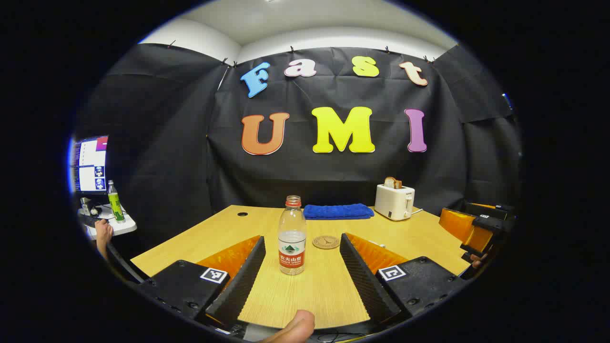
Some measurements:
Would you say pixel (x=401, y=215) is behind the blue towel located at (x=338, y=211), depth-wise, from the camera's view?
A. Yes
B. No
B
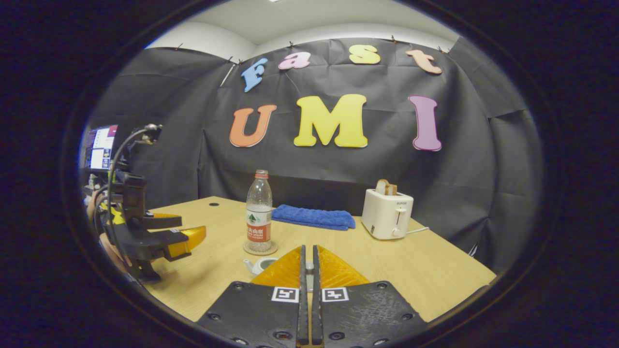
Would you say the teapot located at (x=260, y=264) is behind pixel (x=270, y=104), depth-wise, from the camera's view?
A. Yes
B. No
B
